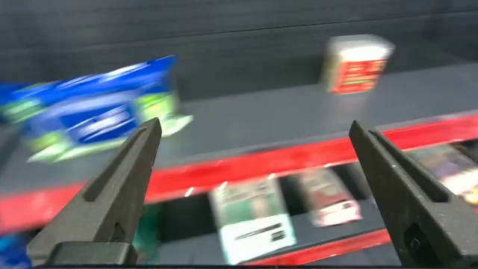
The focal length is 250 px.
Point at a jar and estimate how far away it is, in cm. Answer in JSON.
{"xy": [358, 63], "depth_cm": 39.6}
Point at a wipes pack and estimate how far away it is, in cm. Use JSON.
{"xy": [97, 108], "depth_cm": 30.7}
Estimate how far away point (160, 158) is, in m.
0.34
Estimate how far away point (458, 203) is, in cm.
7.9
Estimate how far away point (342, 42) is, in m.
0.40
